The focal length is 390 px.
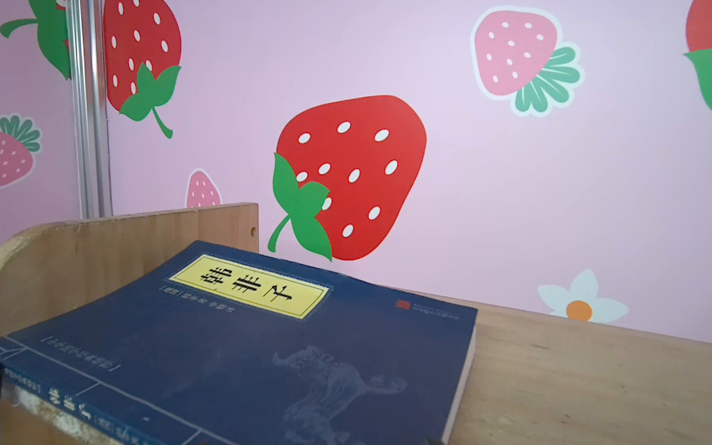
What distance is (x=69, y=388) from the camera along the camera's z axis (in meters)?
0.126

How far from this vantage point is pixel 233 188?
0.492m

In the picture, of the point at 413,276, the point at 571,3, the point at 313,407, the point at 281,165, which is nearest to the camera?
the point at 313,407

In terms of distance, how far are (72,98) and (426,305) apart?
61.3 centimetres

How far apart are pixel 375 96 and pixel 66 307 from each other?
1.066 ft

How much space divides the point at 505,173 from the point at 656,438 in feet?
0.823

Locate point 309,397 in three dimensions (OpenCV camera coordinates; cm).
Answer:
(-1.7, 5.8, 13.3)

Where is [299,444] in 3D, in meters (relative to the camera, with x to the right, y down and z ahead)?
(-0.018, 0.063, 0.113)

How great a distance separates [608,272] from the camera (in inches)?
13.36

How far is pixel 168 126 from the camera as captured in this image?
1.728ft

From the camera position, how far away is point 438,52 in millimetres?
381

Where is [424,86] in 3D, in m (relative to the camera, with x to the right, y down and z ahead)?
(0.063, -0.122, 0.389)

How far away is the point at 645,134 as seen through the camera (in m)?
0.323

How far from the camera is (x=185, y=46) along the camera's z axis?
50.1 centimetres

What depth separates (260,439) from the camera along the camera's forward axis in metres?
0.113

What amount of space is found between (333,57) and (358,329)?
32.5 cm

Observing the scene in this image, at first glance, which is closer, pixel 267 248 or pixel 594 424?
pixel 594 424

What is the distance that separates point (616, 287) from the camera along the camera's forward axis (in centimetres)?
33.8

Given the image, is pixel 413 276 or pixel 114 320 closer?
pixel 114 320

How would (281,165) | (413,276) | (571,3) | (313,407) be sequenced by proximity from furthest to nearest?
(281,165)
(413,276)
(571,3)
(313,407)

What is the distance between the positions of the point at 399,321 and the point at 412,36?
0.293 meters

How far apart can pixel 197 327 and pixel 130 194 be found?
1.619ft

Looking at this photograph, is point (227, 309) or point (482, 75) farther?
point (482, 75)
